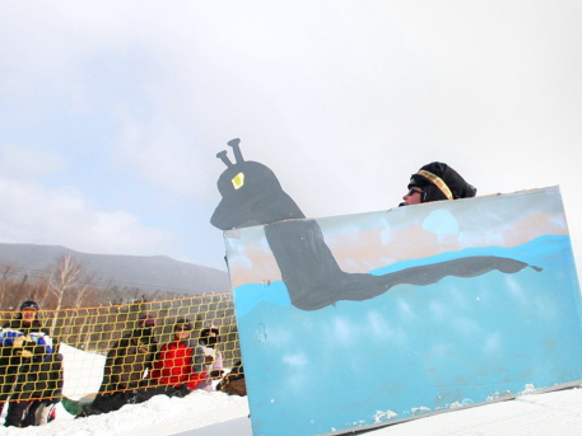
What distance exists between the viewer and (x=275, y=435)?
3.41m

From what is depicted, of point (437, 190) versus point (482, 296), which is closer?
point (482, 296)

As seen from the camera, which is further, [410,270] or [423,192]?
[423,192]

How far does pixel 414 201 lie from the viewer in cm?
482

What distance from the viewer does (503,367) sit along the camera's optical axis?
3456mm

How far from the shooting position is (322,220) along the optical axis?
3.60 metres

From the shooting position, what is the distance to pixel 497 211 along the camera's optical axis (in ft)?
12.1

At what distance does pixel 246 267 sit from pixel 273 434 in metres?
0.86

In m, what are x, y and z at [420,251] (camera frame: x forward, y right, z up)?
(3.59, 0.74, -0.19)

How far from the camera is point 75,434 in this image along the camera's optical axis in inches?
271

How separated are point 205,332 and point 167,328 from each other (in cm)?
55

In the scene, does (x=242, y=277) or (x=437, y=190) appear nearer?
(x=242, y=277)

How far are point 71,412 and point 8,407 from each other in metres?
0.74

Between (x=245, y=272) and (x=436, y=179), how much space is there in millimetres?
1950

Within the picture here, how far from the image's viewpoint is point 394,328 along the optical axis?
11.5 feet

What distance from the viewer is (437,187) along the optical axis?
479 centimetres

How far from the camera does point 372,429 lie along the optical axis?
3425 millimetres

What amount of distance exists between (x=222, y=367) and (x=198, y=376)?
946mm

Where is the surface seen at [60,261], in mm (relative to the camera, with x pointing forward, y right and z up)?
(77403, -25010, -4623)

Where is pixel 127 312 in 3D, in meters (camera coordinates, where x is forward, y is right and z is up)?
(9.53, -2.19, -1.29)

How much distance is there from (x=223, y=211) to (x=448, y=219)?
3022 mm
